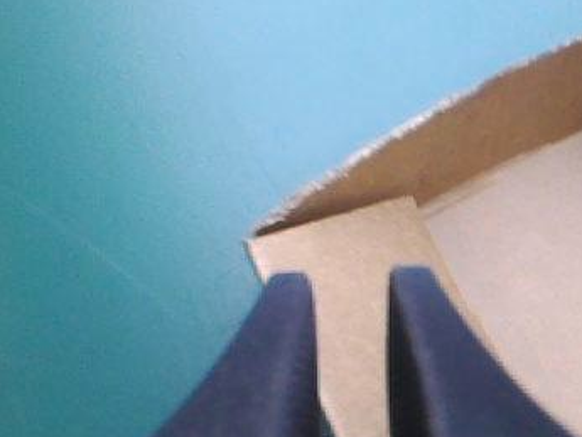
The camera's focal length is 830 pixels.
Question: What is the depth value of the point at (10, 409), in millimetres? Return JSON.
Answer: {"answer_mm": 415}

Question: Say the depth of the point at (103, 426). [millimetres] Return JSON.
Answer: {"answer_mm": 412}

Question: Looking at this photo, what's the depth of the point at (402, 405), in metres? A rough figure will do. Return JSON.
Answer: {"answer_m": 0.10}

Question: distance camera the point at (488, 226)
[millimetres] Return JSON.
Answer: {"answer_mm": 416}

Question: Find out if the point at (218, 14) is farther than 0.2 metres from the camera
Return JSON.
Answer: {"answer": true}

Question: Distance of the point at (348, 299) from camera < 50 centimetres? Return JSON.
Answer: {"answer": true}

